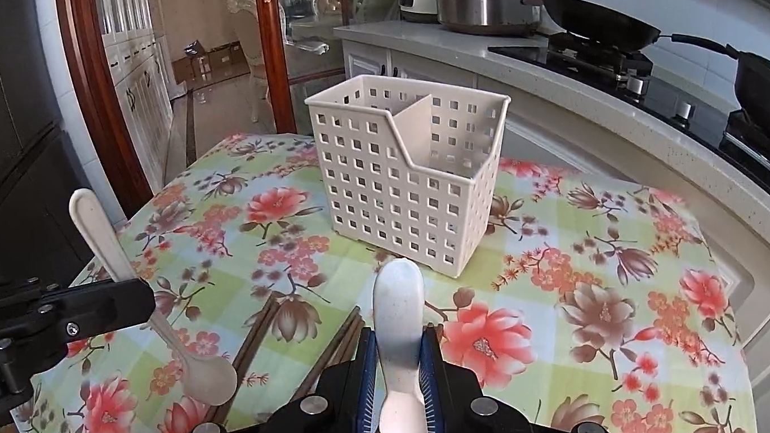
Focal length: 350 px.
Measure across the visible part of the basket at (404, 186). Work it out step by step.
True span ~ 16.0 cm
Opposite edges: (380, 247), (411, 80)
Span in pixels = sqrt((411 - 380)**2 + (247 - 80)**2) = 170 px
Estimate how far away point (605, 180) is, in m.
0.43
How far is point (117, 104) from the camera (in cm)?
96.5
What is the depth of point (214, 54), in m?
4.31
